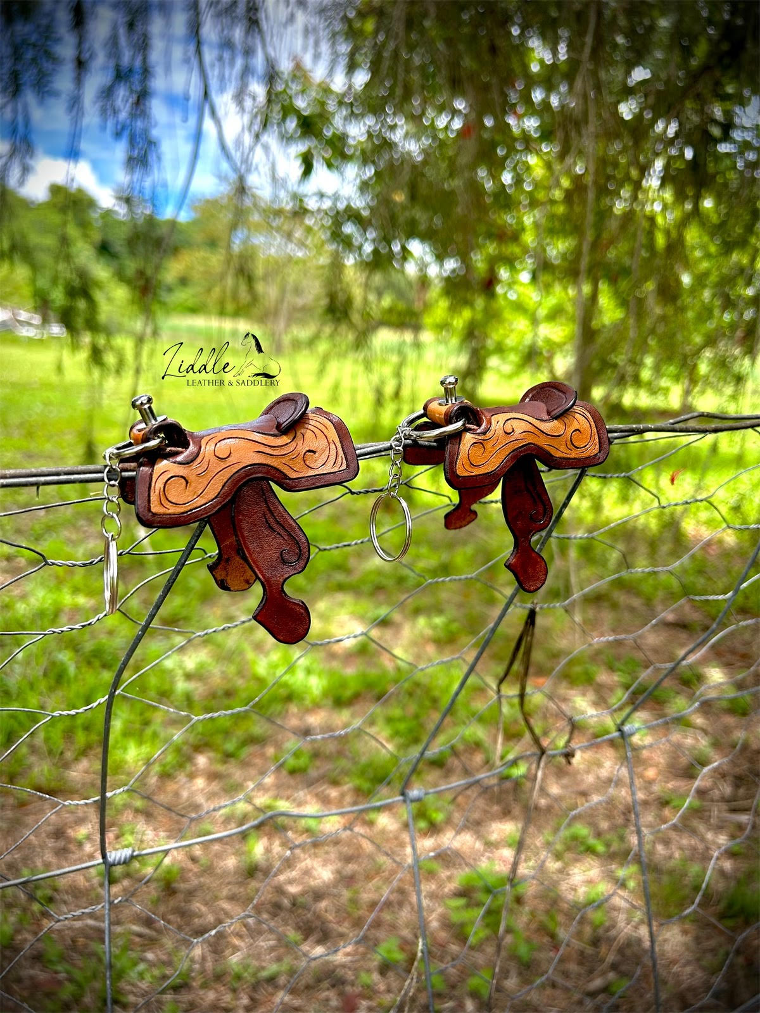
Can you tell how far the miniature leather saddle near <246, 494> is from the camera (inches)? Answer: It's about 12.3 inches away.
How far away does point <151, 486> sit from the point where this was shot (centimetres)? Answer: The depth is 28.1 centimetres.
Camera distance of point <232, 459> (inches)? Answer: Approximately 11.7 inches.
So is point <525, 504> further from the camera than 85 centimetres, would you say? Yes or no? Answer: no
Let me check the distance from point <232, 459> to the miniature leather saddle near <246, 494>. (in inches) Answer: Roughly 0.8 inches in a straight line.
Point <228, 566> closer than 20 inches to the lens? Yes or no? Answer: yes
